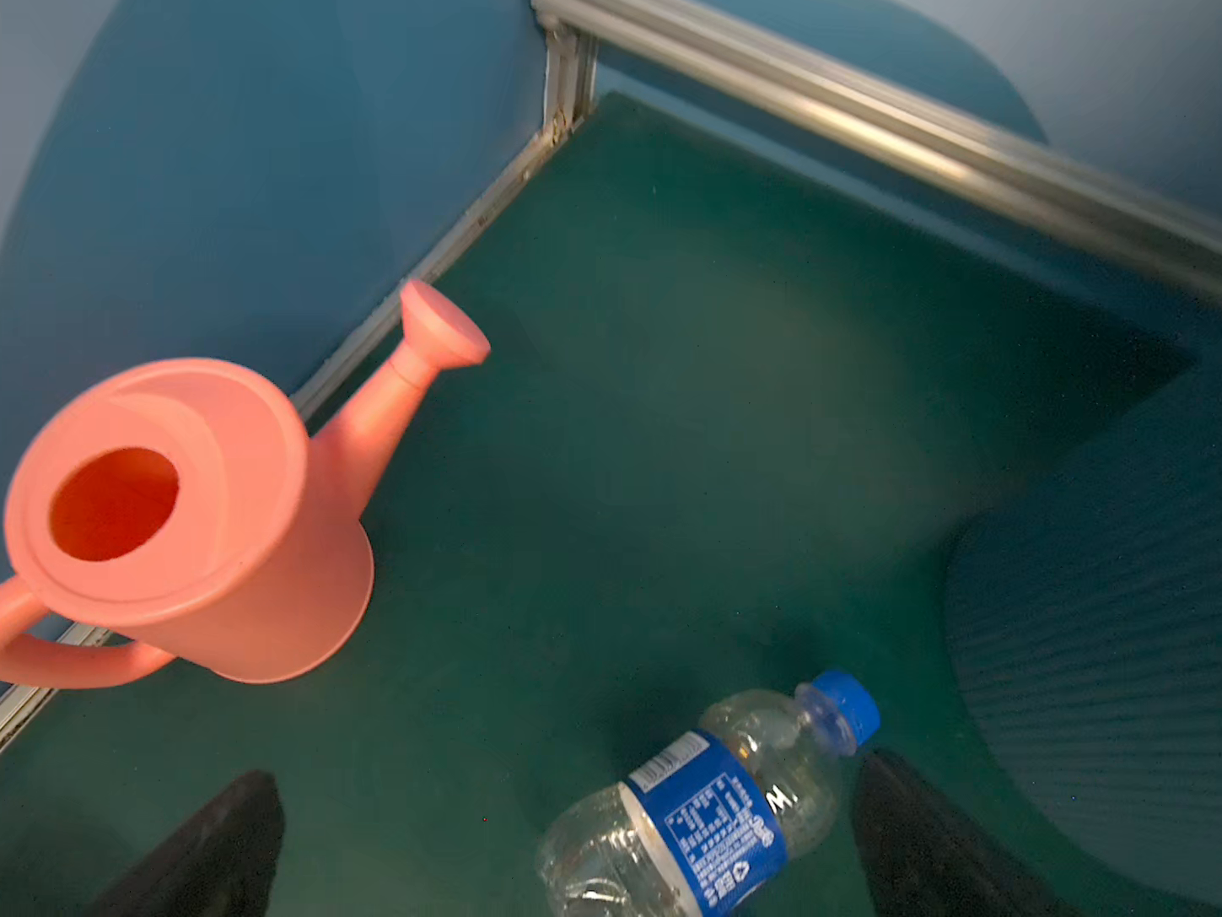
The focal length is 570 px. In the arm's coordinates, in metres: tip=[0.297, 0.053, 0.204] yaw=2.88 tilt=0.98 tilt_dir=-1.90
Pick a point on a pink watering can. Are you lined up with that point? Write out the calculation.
Pink watering can: at (183, 514)
Spot straight below the gripper: (509, 802)
Offset right in the image ≈ -0.110 m
Offset up in the image ≈ 0.074 m
Image right, in the arm's axes = (cos(yaw), sin(yaw)) = (cos(2.88), sin(2.88)) = (-0.966, 0.259)
Image up, in the arm's axes = (-sin(yaw), cos(yaw)) = (-0.259, -0.966)
Move = offset right × image right + offset up × image up = -0.110 × (-0.966, 0.259) + 0.074 × (-0.259, -0.966) = (0.087, -0.100) m
New position = tip + move = (0.297, 0.053) + (0.087, -0.100) = (0.384, -0.047) m
Length of the move = √(0.087² + (-0.100)²) = 0.133 m
Lined up (within 0.02 m)? 0.133 ≥ 0.02, so no
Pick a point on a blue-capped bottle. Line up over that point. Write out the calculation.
Blue-capped bottle: at (689, 834)
Spot straight below the gripper: (509, 802)
Offset right in the image ≈ 0.065 m
Offset up in the image ≈ -0.012 m
Image right, in the arm's axes = (cos(yaw), sin(yaw)) = (cos(2.88), sin(2.88)) = (-0.966, 0.259)
Image up, in the arm's axes = (-sin(yaw), cos(yaw)) = (-0.259, -0.966)
Move = offset right × image right + offset up × image up = 0.065 × (-0.966, 0.259) + (-0.012) × (-0.259, -0.966) = (-0.060, 0.028) m
New position = tip + move = (0.297, 0.053) + (-0.060, 0.028) = (0.237, 0.081) m
Length of the move = √((-0.060)² + 0.028²) = 0.066 m
Already lined up (within 0.02 m)? 0.066 ≥ 0.02, so no
